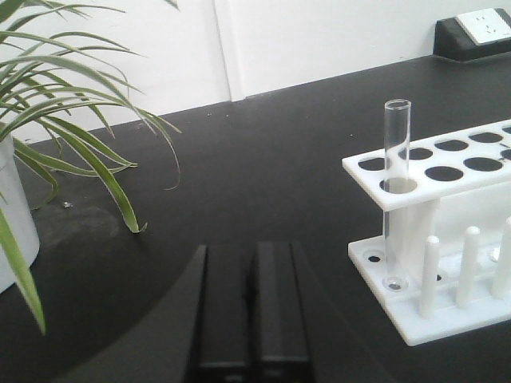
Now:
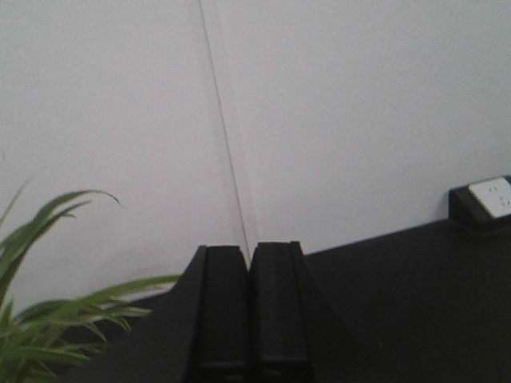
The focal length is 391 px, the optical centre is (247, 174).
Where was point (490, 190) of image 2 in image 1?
[477, 19]
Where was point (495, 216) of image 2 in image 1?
[479, 43]
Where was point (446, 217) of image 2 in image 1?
[431, 52]
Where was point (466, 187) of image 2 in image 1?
[454, 17]
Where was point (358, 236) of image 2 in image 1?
[340, 69]
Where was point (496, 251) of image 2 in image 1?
[476, 71]
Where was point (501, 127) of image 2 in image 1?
out of view
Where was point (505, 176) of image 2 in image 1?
[495, 8]
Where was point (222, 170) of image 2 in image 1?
out of view
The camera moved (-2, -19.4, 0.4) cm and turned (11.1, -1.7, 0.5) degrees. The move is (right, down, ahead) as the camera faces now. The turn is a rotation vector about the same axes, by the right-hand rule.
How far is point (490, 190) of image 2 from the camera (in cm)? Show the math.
Match in image 1: (477, 19)
Lens distortion: small
With the camera's turn undone = (477, 19) rotated by (-11.1, 1.7, -0.5) degrees = (479, 98)
Disparity in y = 98 - 190 = -92 px
Pixels from centre = 98 - 174 = -76 px
Depth = (focal length * move down - pixels from centre * move ahead) / disparity = (391 * (-19.4) - (-76) * 0.4) / (-92) = (-7585.4 - (-30.4)) / (-92) = -7555 / (-92) = 82.1 cm
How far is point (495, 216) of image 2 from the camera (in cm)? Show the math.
Match in image 1: (479, 43)
Lens distortion: small
With the camera's turn undone = (479, 43) rotated by (-11.1, 1.7, -0.5) degrees = (483, 120)
Disparity in y = 120 - 216 = -96 px
Pixels from centre = 120 - 174 = -54 px
Depth = (focal length * move down - pixels from centre * move ahead) / disparity = (391 * (-19.4) - (-54) * 0.4) / (-96) = (-7585.4 - (-21.6)) / (-96) = -7563.8 / (-96) = 78.8 cm
